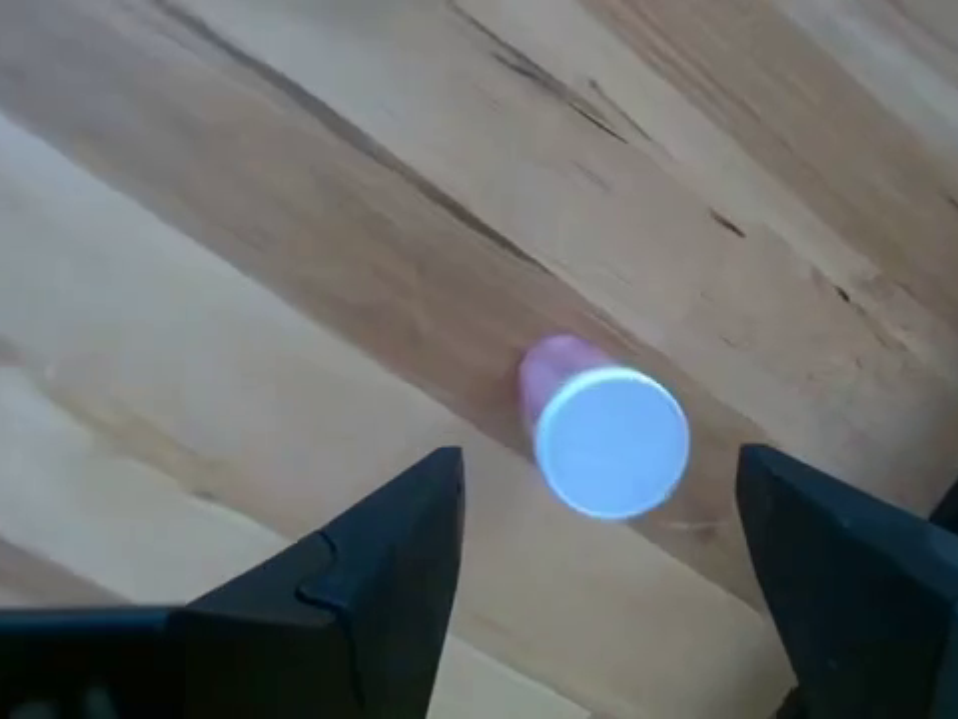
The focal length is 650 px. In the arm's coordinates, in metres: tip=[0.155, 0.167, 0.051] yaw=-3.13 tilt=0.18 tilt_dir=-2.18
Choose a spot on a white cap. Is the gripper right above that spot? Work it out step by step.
White cap: at (601, 438)
Spot straight below the gripper: (610, 465)
Offset right in the picture: about -0.002 m
Offset up in the picture: about 0.005 m
Picture right, in the arm's axes = (cos(yaw), sin(yaw)) = (cos(-3.13), sin(-3.13)) = (-1.000, -0.012)
Picture up, in the arm's axes = (-sin(yaw), cos(yaw)) = (0.012, -1.000)
Move = offset right * picture right + offset up * picture up = -0.002 * (-1.000, -0.012) + 0.005 * (0.012, -1.000) = (0.002, -0.005) m
New position = tip + move = (0.155, 0.167) + (0.002, -0.005) = (0.157, 0.162) m
Length of the move = sqrt(0.002^2 + (-0.005)^2) = 0.005 m
Lined up (within 0.02 m)? 0.005 < 0.02, so yes
